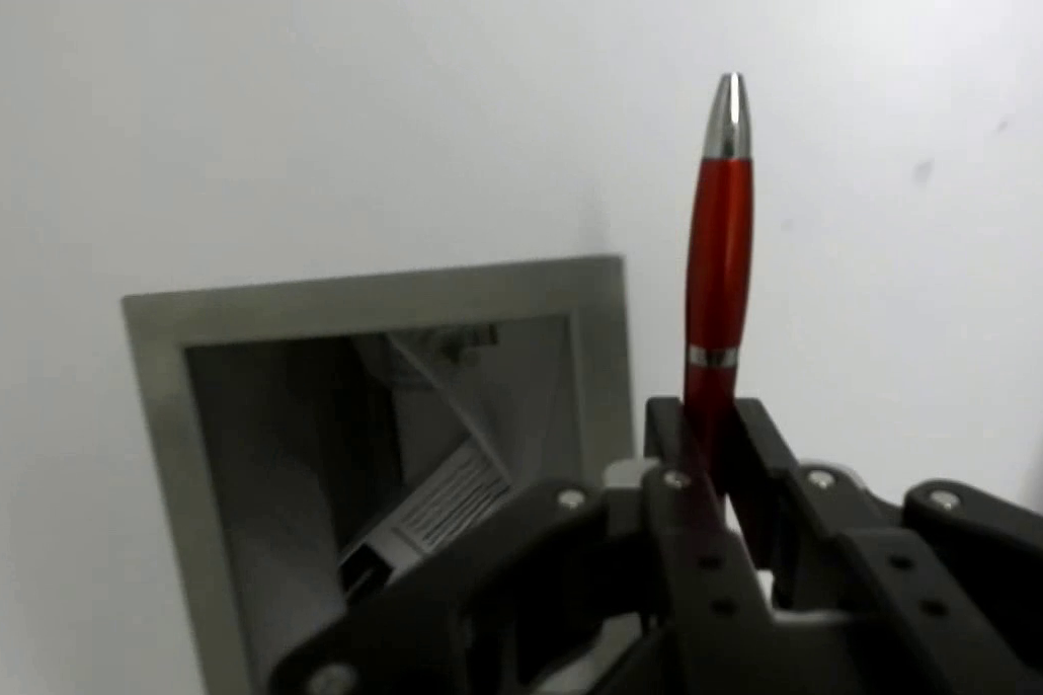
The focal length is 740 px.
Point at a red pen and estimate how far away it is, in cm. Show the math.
Position in the image: (721, 206)
Opposite edges: (688, 270), (748, 275)
Span in pixels = sqrt((748 - 688)**2 + (275 - 270)**2) = 60 px
Actual span ~ 1.2 cm
Depth = focal length * actual span / span in pixels = 740 * 1.2 / 60 = 14.8 cm
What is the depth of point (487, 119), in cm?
21.4
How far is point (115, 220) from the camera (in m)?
0.231
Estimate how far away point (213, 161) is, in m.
0.224
